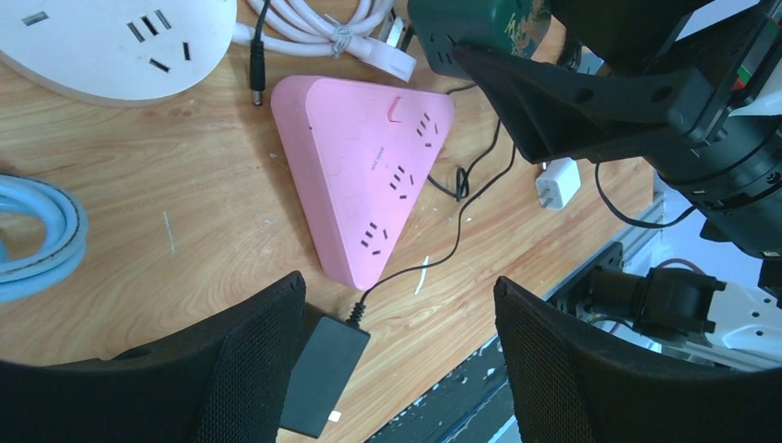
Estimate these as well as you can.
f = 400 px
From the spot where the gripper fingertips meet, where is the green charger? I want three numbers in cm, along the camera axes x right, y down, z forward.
[5.0, -11.7, 4.5]
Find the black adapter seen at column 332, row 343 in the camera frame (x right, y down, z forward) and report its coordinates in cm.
[-4.1, 7.4, 25.0]
